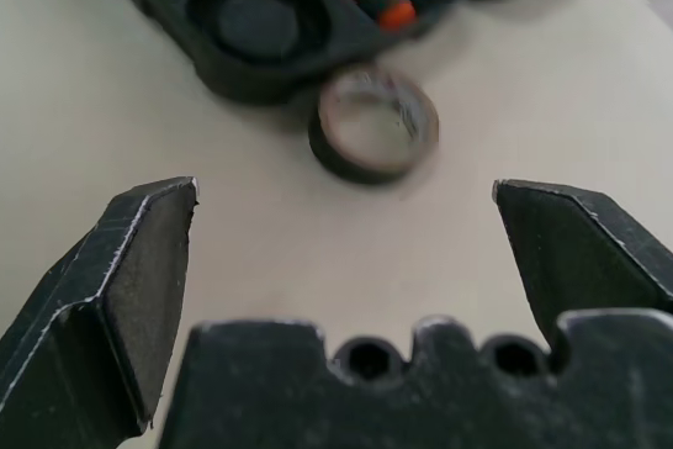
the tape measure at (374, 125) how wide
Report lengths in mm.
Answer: Approx. 52 millimeters.
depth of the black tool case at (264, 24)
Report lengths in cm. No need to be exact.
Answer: Approx. 20 centimeters.
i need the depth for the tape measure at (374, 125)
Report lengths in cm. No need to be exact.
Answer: Approx. 20 centimeters.
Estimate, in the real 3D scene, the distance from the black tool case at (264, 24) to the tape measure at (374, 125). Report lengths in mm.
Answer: Approx. 61 millimeters.
